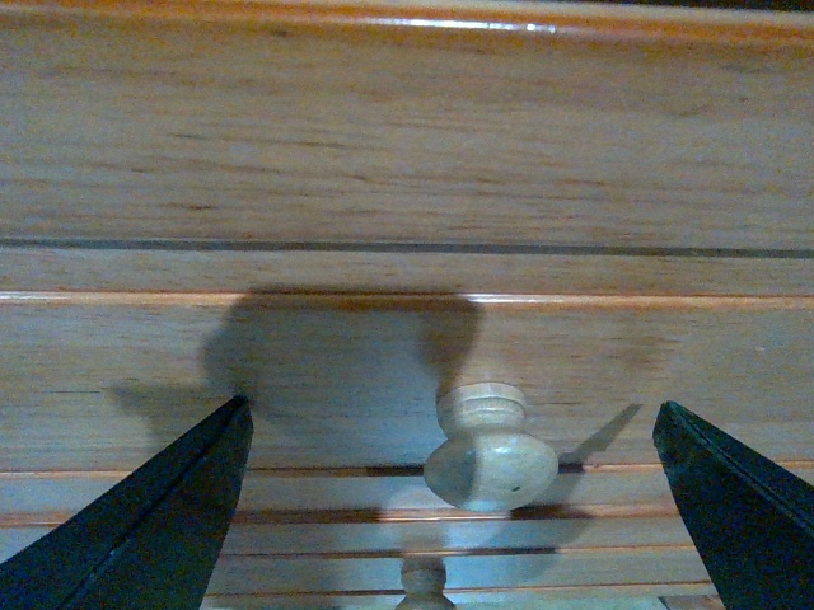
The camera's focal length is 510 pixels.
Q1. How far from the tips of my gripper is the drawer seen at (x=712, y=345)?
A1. approximately 5.1 cm

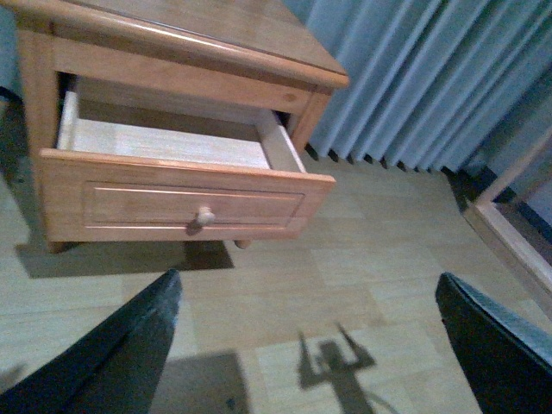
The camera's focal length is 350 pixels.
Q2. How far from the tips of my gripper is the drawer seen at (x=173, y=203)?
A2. approximately 37.4 cm

